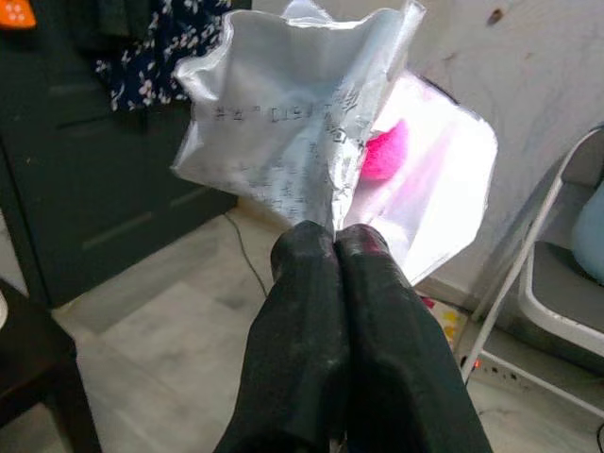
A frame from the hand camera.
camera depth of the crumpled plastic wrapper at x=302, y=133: 0.134 m.
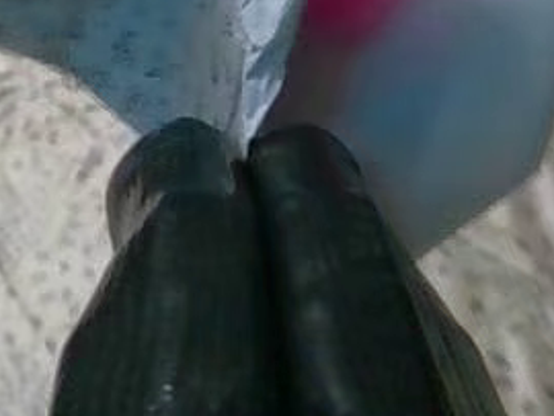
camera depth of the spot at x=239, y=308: 0.064 m.
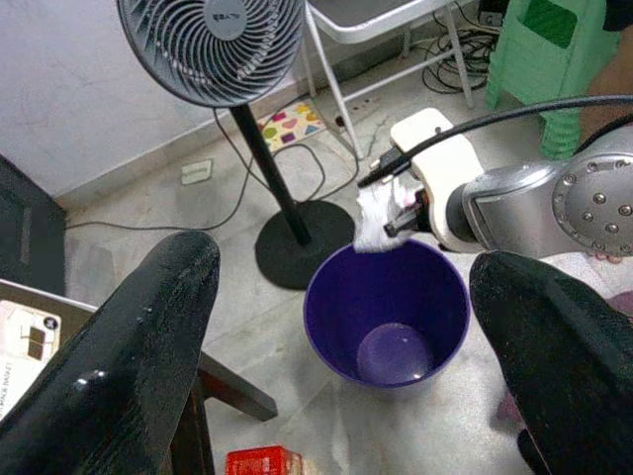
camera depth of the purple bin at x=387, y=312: 0.884 m.
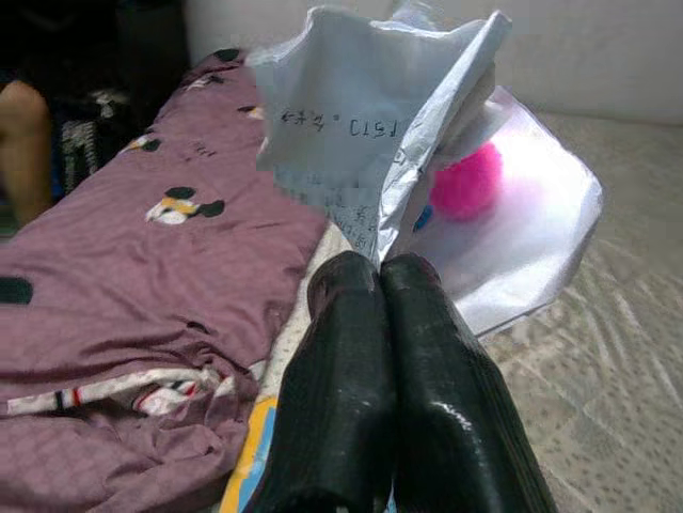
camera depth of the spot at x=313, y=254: 0.719 m.
